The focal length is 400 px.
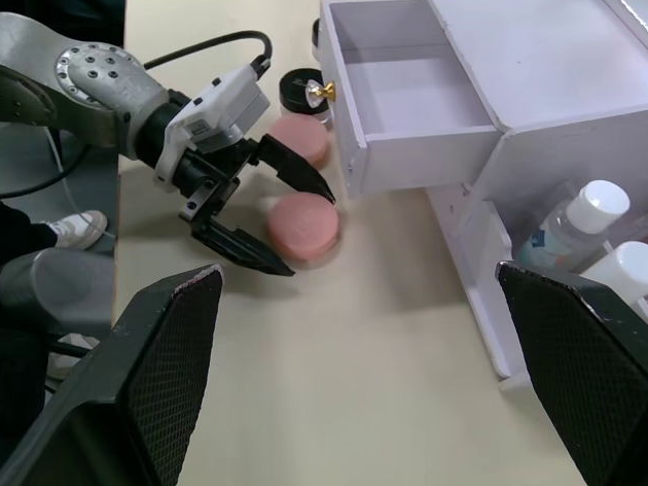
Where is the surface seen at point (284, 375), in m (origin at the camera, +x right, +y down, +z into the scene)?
(-0.026, 0.088, 0.270)

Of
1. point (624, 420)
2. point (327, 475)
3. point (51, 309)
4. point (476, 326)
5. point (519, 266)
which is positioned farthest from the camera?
point (51, 309)

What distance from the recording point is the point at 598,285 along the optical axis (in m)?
0.077

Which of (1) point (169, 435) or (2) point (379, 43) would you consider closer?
(1) point (169, 435)

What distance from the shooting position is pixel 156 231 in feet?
1.060

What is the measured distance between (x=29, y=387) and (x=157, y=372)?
41.3 cm

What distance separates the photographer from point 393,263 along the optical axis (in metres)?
0.316

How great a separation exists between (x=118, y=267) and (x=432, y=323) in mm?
239

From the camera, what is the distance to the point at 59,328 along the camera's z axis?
1.374ft

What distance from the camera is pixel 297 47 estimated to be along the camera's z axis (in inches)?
17.56

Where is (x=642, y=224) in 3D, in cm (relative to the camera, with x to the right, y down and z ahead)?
(23.5, -1.3, 29.3)

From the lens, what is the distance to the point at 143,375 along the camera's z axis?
6.0cm

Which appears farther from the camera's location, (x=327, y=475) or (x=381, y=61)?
(x=381, y=61)

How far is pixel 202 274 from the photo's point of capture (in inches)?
3.52

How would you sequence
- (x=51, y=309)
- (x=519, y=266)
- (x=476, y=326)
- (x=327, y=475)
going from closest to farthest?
(x=519, y=266) → (x=327, y=475) → (x=476, y=326) → (x=51, y=309)

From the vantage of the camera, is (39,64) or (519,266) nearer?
(519,266)

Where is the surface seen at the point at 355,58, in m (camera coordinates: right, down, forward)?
(0.025, -0.146, 0.317)

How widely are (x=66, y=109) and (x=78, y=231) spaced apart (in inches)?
39.33

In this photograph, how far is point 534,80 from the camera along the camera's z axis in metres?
0.243

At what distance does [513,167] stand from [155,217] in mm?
269

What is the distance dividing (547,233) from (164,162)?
24.8 cm

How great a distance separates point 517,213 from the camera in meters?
0.290

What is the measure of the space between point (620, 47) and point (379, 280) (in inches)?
8.89
